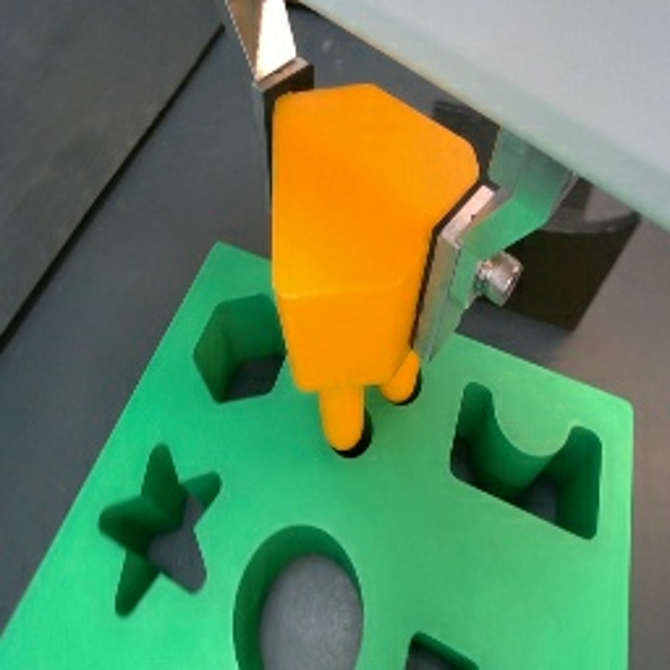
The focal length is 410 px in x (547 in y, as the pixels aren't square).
> Is the surface at <626, 317> nearer the camera than the surface at <239, 215> is? Answer yes or no.
yes
> Say the depth of the surface at <231, 498>. Give it in centimetres. Digits only.
19
> Depth to the surface at <386, 171>, please. Give it in centimetres. Digits only.
12
> How far are the surface at <155, 64> and the surface at <315, 626> from each other? Give it in centimetres. Digits only.
38
> So how far is the surface at <239, 215> from the surface at <626, 317>? Give it in centimetres. Digits only.
28
